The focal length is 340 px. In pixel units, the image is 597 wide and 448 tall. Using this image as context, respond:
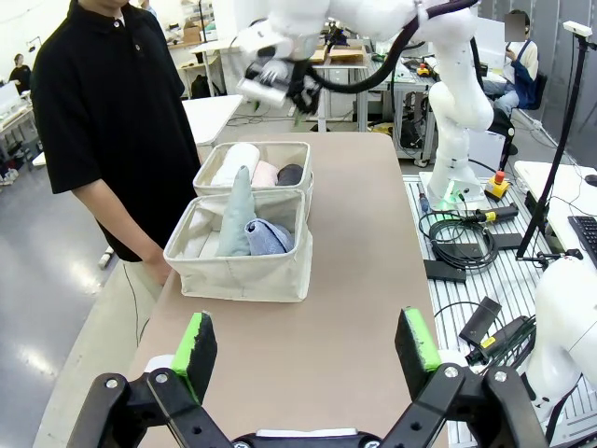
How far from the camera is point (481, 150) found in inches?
87.69

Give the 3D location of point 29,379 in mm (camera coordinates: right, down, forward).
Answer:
(-1570, 887, 1379)

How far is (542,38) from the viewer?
2760mm

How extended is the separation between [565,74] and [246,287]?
13.024 ft

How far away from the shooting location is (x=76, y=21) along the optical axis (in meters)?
0.502

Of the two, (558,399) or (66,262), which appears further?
(66,262)

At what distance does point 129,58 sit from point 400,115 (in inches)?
86.48

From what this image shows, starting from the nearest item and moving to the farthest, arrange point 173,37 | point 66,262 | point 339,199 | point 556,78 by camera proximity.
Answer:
point 339,199 < point 66,262 < point 556,78 < point 173,37

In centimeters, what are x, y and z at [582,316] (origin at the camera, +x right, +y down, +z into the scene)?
(37.8, 11.8, 32.2)

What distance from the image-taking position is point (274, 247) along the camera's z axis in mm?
617

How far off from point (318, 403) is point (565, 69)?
4032 mm

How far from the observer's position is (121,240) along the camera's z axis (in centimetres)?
75.0

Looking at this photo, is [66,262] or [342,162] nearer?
[342,162]

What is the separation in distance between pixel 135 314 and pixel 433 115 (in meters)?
2.533

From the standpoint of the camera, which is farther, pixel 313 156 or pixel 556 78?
pixel 556 78

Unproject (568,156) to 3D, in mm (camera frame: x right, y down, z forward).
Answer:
(2962, -782, 2784)

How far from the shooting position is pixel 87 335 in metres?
1.630

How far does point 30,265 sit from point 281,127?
2.839m

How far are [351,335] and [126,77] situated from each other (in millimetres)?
723

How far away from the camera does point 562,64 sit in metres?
2.534

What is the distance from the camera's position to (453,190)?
1.073 metres

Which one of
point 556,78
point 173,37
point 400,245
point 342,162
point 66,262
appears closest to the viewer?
point 400,245

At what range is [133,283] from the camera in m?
1.923
